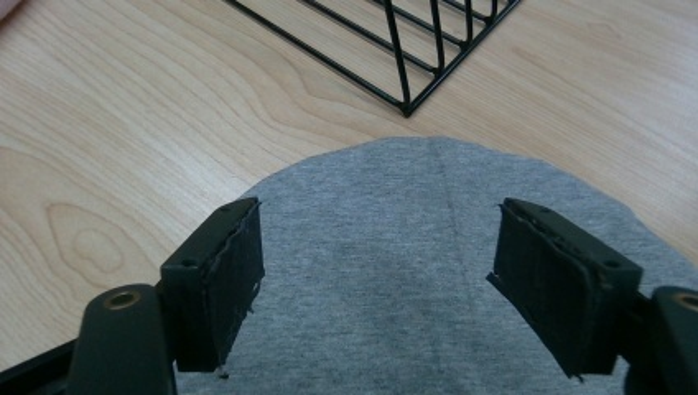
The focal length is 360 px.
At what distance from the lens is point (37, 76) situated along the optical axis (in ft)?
0.599

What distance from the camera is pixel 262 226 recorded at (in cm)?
14.6

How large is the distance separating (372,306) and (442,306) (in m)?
0.027

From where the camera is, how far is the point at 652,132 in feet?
0.625

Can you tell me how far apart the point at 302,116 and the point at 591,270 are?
0.473ft

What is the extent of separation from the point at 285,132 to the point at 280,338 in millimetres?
95

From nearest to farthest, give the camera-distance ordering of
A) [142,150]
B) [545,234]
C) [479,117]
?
[545,234]
[142,150]
[479,117]

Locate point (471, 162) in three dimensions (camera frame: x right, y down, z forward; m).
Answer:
(0.057, -0.016, 0.164)

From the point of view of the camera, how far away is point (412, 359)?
12.8 cm

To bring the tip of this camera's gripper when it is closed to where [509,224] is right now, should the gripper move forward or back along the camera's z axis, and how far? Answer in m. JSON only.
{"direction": "back", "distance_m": 0.021}

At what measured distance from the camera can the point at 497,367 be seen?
0.420ft

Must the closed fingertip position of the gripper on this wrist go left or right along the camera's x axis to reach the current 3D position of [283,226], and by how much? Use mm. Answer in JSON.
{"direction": "left", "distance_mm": 35}

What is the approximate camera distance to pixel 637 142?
0.186 meters

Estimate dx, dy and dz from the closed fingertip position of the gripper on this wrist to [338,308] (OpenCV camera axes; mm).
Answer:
(-13, 35, 23)

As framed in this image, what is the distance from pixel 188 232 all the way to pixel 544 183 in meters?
0.157

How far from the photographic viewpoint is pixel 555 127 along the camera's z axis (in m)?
0.188

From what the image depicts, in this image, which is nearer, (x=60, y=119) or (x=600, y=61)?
(x=60, y=119)

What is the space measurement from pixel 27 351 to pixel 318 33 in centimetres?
19.8

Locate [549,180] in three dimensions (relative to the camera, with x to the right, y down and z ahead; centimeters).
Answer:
(9.1, -0.8, 16.2)

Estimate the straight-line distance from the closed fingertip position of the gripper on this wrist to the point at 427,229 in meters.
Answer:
0.047

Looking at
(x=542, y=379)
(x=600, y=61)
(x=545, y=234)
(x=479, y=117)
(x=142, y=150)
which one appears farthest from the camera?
(x=600, y=61)

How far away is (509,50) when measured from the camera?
0.214 meters

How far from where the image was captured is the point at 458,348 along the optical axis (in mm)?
131

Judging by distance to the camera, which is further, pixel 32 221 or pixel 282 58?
pixel 282 58

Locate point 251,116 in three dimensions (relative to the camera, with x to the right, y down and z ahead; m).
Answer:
(-0.049, -0.041, 0.179)

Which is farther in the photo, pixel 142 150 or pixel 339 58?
pixel 339 58

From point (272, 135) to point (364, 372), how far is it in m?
0.112
